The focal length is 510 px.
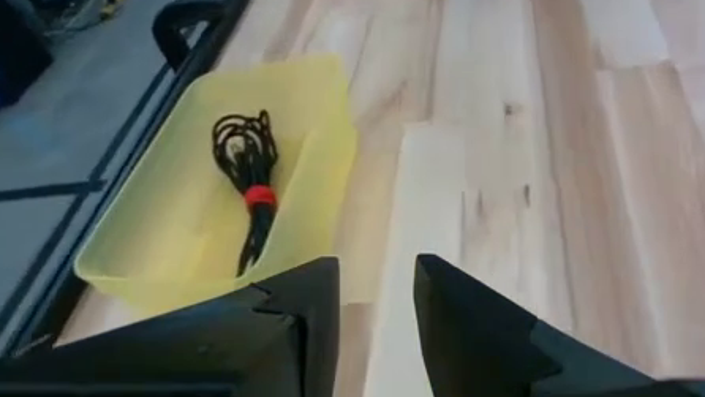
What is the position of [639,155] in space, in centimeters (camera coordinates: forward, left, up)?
(30.0, -16.4, 2.5)

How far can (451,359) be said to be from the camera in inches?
3.24

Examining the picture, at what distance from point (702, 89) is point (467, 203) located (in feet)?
0.518

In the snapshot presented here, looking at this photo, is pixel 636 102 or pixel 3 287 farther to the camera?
pixel 3 287

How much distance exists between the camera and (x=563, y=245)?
27.8cm

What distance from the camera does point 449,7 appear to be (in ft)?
1.553

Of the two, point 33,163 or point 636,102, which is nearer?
point 636,102

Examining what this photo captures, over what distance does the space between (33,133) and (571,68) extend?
2952 mm

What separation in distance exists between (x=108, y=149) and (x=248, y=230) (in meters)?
2.198

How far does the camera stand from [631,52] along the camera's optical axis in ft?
1.173

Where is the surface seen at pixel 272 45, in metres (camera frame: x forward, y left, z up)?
(0.536, 0.085, 0.162)

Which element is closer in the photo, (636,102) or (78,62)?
(636,102)

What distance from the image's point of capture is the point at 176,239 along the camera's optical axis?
0.356 meters

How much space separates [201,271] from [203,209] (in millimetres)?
53

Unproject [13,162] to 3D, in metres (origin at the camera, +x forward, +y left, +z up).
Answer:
(2.492, 1.721, 0.183)

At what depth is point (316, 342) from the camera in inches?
2.72

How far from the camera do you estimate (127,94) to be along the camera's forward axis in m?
2.568

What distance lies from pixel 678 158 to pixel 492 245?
0.113 metres

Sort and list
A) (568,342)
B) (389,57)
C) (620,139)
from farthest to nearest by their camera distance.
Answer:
(389,57), (620,139), (568,342)

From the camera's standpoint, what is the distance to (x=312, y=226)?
0.297 meters

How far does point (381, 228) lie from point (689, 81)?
21.2 cm

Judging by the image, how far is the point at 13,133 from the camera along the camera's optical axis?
2737 mm

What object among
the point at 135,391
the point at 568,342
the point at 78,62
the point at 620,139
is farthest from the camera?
the point at 78,62
